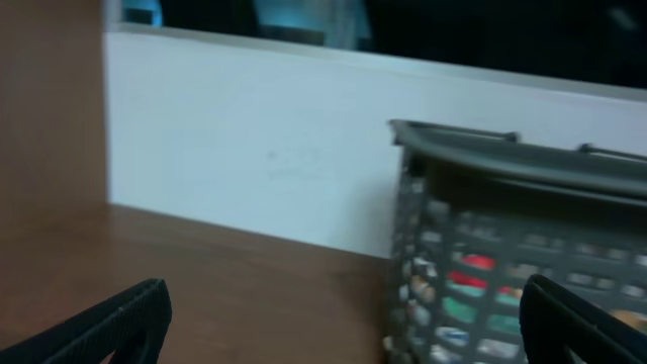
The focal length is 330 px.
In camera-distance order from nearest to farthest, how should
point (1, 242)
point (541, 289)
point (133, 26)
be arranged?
point (541, 289), point (1, 242), point (133, 26)

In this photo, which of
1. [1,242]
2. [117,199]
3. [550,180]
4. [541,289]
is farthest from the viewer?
[117,199]

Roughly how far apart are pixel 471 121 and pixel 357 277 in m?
0.337

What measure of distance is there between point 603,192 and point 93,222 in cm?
74.1

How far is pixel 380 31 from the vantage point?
600 millimetres

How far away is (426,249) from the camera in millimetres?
246

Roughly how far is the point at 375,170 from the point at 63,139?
57.3 cm

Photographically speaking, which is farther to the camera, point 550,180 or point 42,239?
point 42,239

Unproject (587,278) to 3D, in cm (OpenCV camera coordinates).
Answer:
(16.6, 6.1, 20.6)

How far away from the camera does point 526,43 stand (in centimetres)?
57.6

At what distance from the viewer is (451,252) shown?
0.743 ft

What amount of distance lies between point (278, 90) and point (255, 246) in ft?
0.970

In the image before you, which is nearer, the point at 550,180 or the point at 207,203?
the point at 550,180

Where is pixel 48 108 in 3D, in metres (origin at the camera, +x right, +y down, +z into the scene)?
(-0.474, -0.126, 0.554)

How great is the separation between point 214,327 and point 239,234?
0.873 feet

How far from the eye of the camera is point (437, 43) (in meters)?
0.593

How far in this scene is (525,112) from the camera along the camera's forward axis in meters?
0.559

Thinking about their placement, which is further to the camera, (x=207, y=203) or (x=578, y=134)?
(x=207, y=203)

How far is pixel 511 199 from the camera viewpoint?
19.7 cm

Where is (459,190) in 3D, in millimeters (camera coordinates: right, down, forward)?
(85, 5, 209)

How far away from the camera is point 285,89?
0.606 metres

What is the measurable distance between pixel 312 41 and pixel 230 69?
162 millimetres

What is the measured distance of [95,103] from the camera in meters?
0.644
